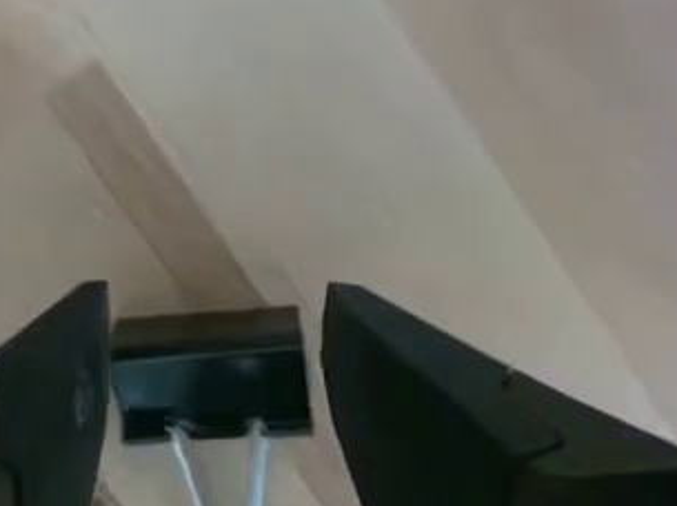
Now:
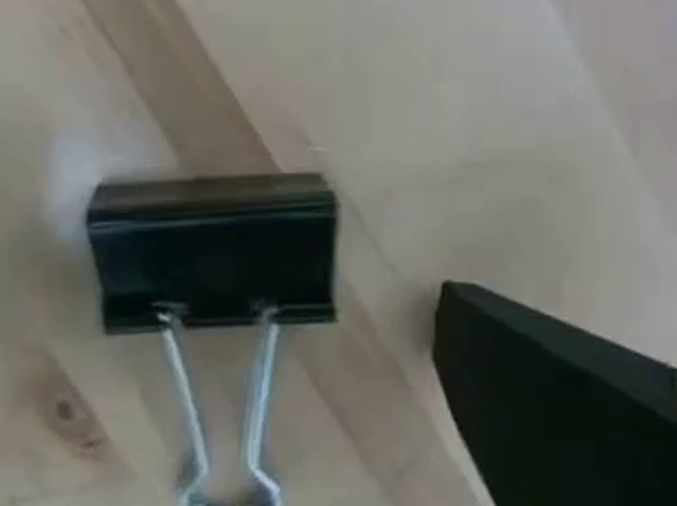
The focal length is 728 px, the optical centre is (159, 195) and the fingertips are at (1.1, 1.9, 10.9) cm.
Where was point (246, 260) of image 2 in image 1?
[237, 383]
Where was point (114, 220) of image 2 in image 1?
[132, 357]
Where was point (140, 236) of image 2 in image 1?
[153, 364]
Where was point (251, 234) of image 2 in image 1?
[239, 364]
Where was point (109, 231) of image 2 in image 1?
[128, 363]
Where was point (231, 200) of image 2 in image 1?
[224, 338]
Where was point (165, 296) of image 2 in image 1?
[174, 412]
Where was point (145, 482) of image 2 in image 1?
out of view
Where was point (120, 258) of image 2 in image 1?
[137, 381]
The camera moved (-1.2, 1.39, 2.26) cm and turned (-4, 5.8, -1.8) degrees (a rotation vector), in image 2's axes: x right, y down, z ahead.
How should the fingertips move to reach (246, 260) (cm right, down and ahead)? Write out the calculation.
In image 1: (237, 383)
Lens distortion: small
Without the rotation = (237, 383) rotated by (4, -5.8, 1.8) degrees = (157, 330)
Disparity in x = 157 − 246 = -89 px
Pixels from centre = 157 − 159 = -2 px
Depth = (focal length × move right − pixels from centre × move ahead) ÷ disparity = (728 × (-1.2) − (-2) × 2.26) ÷ (-89) = (-873.6 − (-4.52)) ÷ (-89) = -869.08 ÷ (-89) = 9.8 cm
Right of the camera = (x − centre x) × depth ÷ focal length = (246 − 159) × 9.8 ÷ 728 = 1.2 cm
Down from the camera = (y − centre y) × depth ÷ focal length = (260 − 195) × 9.8 ÷ 728 = 0.9 cm
From the fingertips = (right, down, depth) − fingertips = (1.2, 0.9, 9.8) − (1.1, 1.9, 10.9) = (0.1, -1.0, -1.1) cm
Between the fingers? maybe
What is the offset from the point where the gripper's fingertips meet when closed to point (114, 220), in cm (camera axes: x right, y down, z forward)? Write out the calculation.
In image 1: (132, 357)
Lens distortion: small
Without the rotation = (132, 357) rotated by (4, -5.8, 1.8) degrees = (54, 304)
Disparity in y = 304 − 220 = 84 px
Pixels from centre = 304 − 195 = 109 px
Depth = (focal length × move down − pixels from centre × move ahead) ÷ disparity = (728 × 1.39 − 109 × 2.26) ÷ 84 = (1011.92 − 246.34) ÷ 84 = 765.58 ÷ 84 = 9.1 cm
Right of the camera = (x − centre x) × depth ÷ focal length = (114 − 159) × 9.1 ÷ 728 = -0.6 cm
Down from the camera = (y − centre y) × depth ÷ focal length = (220 − 195) × 9.1 ÷ 728 = 0.3 cm
From the fingertips = (right, down, depth) − fingertips = (-0.6, 0.3, 9.1) − (1.1, 1.9, 10.9) = (-1.7, -1.6, -1.8) cm
Between the fingers? no
